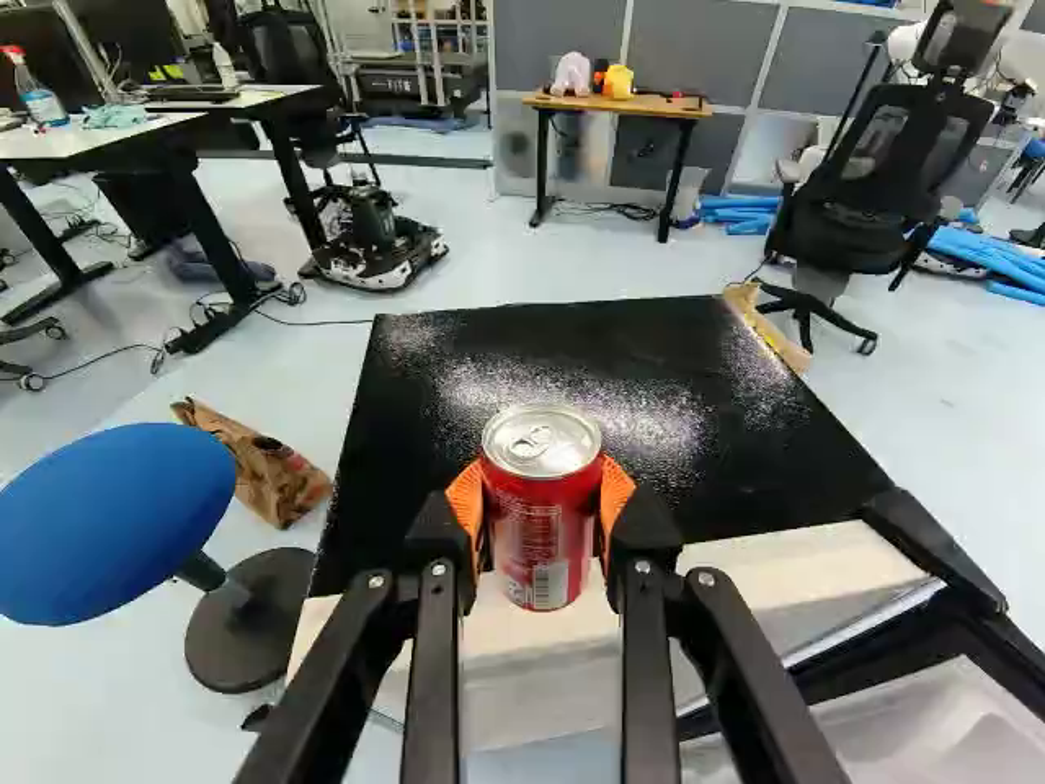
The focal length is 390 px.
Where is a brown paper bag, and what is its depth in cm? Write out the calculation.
Location: (258, 464)
Edge pixels: (175, 404), (311, 510)
Apparent size = sqrt((311 - 175)^2 + (510 - 404)^2) = 172 px
Physical size: about 44.6 cm
Depth = focal length * physical size / apparent size = 390 * 44.6 / 172 = 101.1 cm
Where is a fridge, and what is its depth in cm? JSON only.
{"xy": [573, 383], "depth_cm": 40.9}
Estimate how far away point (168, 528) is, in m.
0.504
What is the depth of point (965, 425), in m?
1.488
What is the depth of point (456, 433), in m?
0.358
